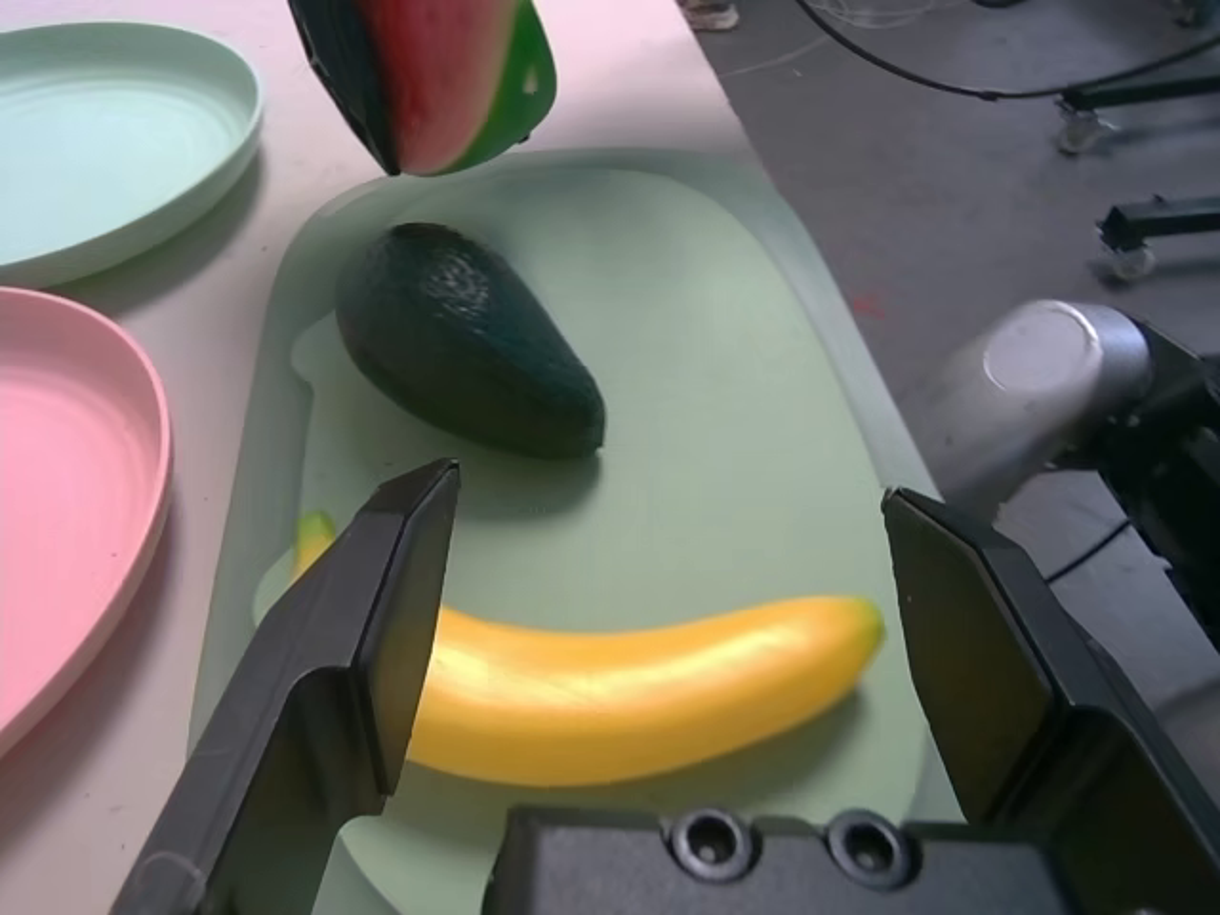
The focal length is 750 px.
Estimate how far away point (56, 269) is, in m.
0.28
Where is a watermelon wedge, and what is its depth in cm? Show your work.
Location: (439, 84)
Edge pixels: (326, 87), (555, 87)
Size in pixels = 555 - 326 = 229 px
Real size ~ 8.3 cm
Depth = focal length * real size / size in pixels = 750 * 8.3 / 229 = 27.2 cm
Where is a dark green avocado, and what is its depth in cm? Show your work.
Location: (443, 325)
Edge pixels: (367, 250), (574, 456)
Size in pixels = sqrt((574 - 367)**2 + (456 - 250)**2) = 292 px
Real size ~ 8.9 cm
Depth = focal length * real size / size in pixels = 750 * 8.9 / 292 = 22.9 cm
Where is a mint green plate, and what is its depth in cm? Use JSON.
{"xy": [128, 119], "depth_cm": 36.6}
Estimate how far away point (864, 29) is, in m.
2.12
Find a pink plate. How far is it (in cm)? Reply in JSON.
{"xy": [82, 395], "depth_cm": 25.8}
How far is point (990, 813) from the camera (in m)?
0.09
